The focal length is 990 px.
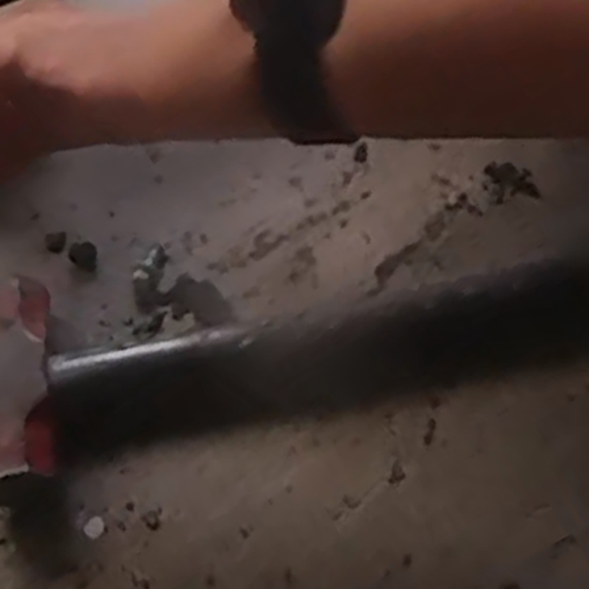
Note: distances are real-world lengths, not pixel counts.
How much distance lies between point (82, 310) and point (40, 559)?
0.130m

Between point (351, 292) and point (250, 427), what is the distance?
0.288 ft

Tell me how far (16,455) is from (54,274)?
11.6cm

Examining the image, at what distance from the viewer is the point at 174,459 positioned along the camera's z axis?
1.569 feet

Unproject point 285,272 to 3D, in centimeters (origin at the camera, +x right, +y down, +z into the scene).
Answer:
(-0.5, -1.1, 51.9)

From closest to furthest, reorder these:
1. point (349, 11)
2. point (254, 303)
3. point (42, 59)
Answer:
point (349, 11), point (42, 59), point (254, 303)

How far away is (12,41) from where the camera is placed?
13.06 inches

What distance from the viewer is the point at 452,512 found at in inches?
18.07

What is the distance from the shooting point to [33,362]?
0.464 meters

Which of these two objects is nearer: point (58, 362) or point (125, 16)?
point (125, 16)

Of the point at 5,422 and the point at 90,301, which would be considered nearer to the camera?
the point at 5,422

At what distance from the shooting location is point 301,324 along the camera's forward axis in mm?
478

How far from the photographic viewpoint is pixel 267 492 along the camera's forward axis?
469 mm

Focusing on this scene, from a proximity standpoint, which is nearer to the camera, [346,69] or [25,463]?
[346,69]

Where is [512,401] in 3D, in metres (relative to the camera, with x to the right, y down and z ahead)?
(0.103, 0.051, 0.479)

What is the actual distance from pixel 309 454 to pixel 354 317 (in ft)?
0.227

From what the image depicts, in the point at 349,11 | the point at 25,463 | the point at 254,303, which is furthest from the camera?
the point at 254,303

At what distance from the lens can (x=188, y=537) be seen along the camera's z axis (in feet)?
1.509

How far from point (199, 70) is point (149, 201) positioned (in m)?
0.233

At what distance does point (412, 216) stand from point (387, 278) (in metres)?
0.038

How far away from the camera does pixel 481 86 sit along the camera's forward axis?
0.906 ft

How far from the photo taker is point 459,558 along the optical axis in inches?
17.69

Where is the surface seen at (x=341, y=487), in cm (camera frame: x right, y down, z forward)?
(2.2, 9.1, 46.8)
